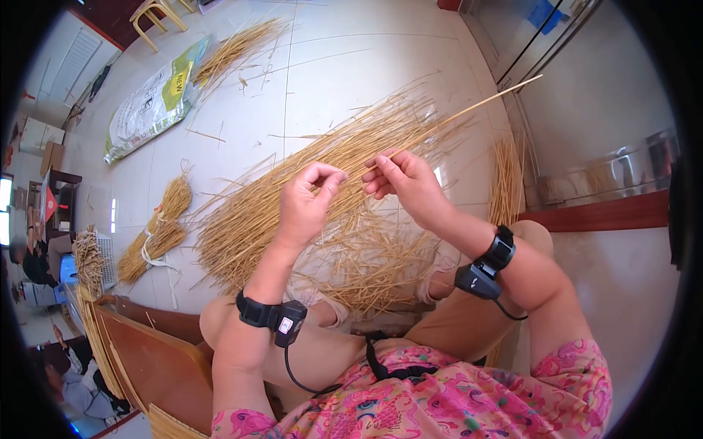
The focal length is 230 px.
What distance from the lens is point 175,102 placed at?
0.759 metres

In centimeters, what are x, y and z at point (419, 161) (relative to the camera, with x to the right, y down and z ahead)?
(9.7, -6.6, 27.1)

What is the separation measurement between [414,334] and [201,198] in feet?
2.823

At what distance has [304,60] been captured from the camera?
0.781m

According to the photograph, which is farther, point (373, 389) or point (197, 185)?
point (197, 185)

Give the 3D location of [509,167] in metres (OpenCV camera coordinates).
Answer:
(0.599, -0.166, 0.642)

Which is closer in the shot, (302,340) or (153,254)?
(302,340)

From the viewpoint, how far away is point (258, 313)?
26.3 centimetres

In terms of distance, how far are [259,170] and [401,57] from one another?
729 mm

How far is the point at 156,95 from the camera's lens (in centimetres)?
73.6

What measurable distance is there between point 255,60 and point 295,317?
1.063 m

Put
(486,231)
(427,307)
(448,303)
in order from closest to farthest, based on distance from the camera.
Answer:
(486,231) < (448,303) < (427,307)

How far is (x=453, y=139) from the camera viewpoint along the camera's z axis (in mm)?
699

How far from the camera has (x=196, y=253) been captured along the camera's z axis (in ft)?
2.461

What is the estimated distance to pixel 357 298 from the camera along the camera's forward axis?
0.658m

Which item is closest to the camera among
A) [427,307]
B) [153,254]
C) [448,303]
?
[448,303]

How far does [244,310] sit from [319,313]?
32.6 cm

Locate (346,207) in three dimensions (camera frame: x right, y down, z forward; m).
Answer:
(0.009, -0.020, 0.701)

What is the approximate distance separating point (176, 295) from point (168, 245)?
0.226 meters

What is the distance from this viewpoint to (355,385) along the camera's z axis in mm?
313

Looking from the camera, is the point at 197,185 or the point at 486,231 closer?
the point at 486,231

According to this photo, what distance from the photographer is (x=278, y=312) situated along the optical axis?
273mm

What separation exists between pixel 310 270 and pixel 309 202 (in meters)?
0.459
